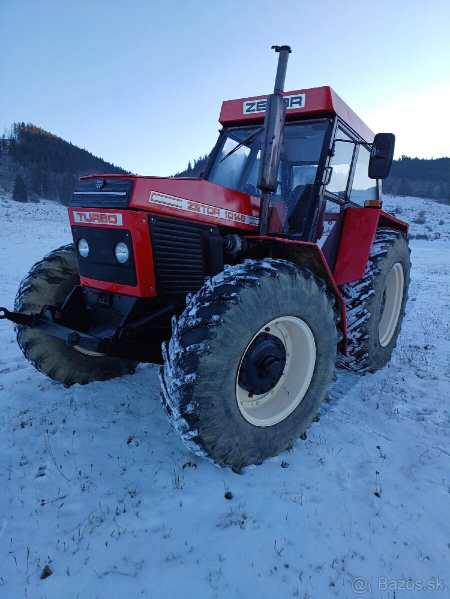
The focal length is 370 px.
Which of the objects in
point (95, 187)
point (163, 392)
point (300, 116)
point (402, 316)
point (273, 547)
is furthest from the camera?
point (402, 316)

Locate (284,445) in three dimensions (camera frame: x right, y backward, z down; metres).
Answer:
(0.39, -2.40, 0.96)

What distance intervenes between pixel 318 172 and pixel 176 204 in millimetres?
1319

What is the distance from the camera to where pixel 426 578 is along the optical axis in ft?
5.29

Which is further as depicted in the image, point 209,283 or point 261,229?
point 261,229

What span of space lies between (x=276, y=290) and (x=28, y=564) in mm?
1795

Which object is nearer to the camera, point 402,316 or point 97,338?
point 97,338

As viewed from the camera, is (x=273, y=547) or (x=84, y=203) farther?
(x=84, y=203)

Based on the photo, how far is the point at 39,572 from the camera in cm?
161

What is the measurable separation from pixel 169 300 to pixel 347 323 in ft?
5.61

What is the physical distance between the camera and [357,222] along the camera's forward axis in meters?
3.54

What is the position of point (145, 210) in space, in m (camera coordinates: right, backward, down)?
(-0.51, -2.34, -0.57)

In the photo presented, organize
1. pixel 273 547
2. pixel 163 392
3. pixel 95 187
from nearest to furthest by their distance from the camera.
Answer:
pixel 273 547, pixel 163 392, pixel 95 187

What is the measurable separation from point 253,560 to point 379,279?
258 centimetres

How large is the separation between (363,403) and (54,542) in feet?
8.02

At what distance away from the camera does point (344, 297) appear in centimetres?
345

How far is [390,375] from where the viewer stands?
12.3ft

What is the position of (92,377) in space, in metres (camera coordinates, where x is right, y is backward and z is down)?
(-1.22, -3.37, 0.72)

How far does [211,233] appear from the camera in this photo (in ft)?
8.77

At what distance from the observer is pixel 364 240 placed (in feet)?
11.4

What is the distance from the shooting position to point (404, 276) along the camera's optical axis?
429 centimetres

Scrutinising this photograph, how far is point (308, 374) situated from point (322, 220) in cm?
136

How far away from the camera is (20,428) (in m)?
2.64
